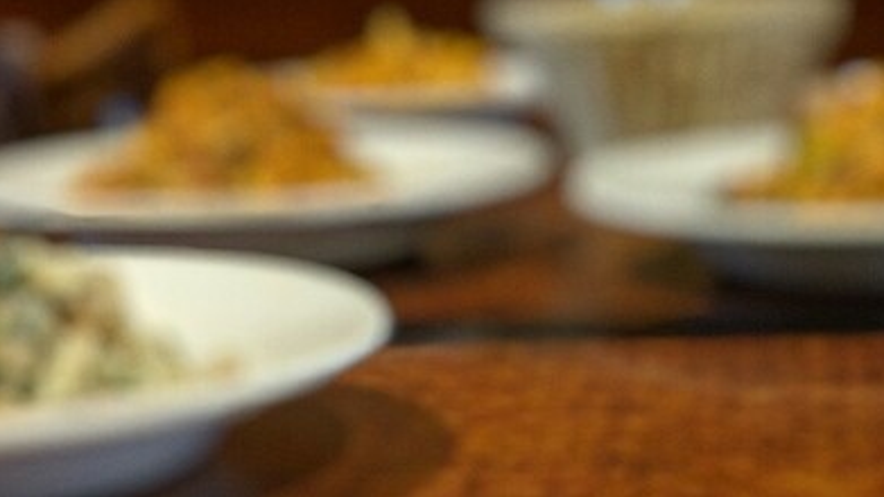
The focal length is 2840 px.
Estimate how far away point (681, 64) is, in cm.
153.7
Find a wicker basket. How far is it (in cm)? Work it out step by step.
Position in the image: (672, 50)
Edges: (491, 37), (844, 32)
Size in pixels = sqrt((844 - 491)^2 + (37 - 32)^2) = 353 px
Actual size ≈ 19.3 cm
Distance from the camera = focal length * actual size / size in pixels = 2840 * 19.3 / 353 = 155.3 cm
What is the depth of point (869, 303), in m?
1.171
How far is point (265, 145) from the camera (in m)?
1.389
